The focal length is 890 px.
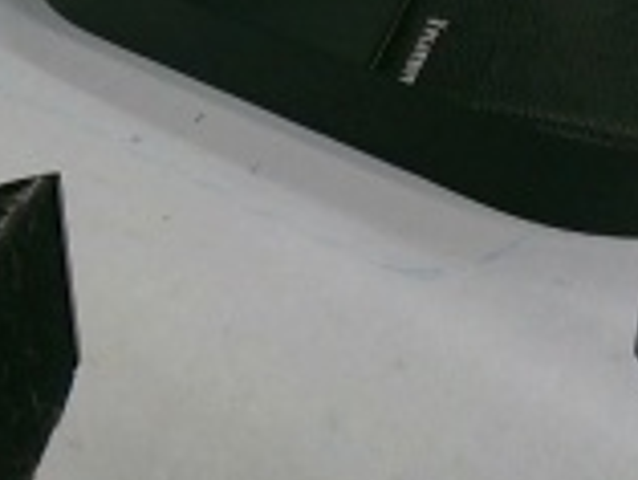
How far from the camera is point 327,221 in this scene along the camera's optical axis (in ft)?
0.773

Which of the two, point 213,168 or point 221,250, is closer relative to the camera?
point 221,250

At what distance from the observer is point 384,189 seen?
24.4 centimetres

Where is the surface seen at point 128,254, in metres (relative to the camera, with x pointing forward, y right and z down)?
(0.229, -0.050, 0.004)

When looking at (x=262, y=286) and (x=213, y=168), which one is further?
(x=213, y=168)

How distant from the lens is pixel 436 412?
0.640 ft

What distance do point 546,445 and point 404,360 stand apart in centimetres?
3.7

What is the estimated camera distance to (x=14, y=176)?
24.9cm

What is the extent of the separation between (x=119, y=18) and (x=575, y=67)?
0.139 meters

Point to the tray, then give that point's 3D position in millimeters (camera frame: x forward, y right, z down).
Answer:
[282,38], at (242, -10, -54)

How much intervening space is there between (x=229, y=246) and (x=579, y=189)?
8.9 cm

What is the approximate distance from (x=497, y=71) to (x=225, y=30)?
78 mm

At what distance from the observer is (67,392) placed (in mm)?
115

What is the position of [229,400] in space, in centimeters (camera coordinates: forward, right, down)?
(19.8, -2.0, 3.6)

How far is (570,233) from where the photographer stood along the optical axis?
9.13 inches

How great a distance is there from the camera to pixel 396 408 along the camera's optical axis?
0.196m

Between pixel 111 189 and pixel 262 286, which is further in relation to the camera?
pixel 111 189

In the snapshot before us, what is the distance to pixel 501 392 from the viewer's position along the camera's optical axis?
0.653 ft
